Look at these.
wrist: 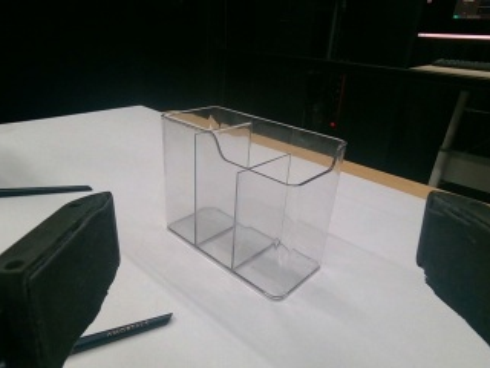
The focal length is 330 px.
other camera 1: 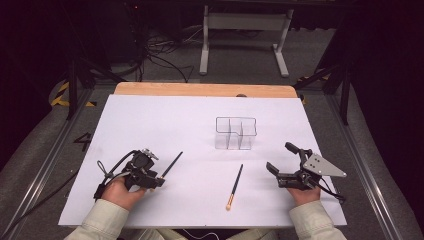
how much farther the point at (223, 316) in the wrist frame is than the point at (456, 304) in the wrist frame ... 12.9 cm
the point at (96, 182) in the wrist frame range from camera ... 36.7 cm
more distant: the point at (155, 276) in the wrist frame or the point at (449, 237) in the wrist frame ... the point at (155, 276) in the wrist frame
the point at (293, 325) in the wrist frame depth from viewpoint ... 20.7 cm
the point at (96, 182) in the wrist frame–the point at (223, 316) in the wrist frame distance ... 23.5 cm
